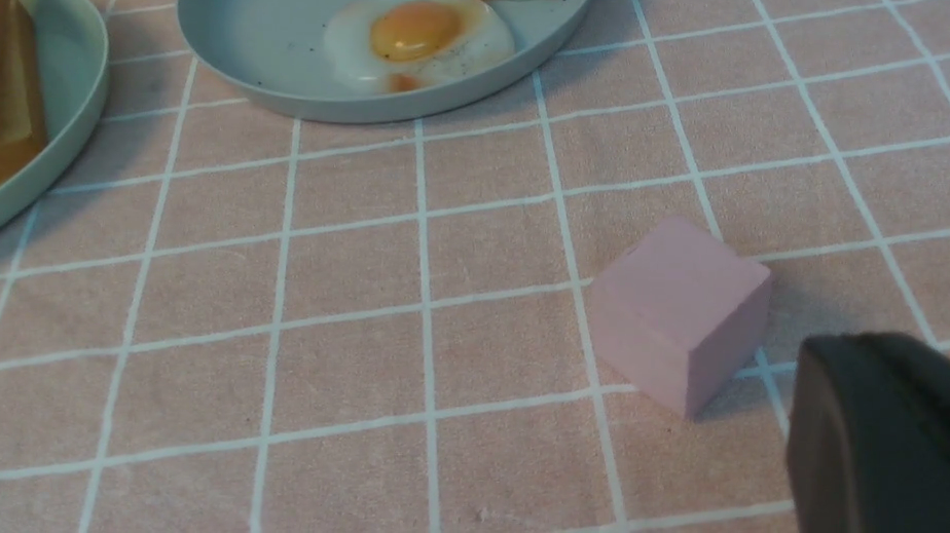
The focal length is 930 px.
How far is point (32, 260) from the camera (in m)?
0.33
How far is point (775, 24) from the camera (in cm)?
37.6
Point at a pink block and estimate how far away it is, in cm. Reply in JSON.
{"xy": [681, 312], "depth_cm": 23.8}
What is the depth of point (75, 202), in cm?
35.1
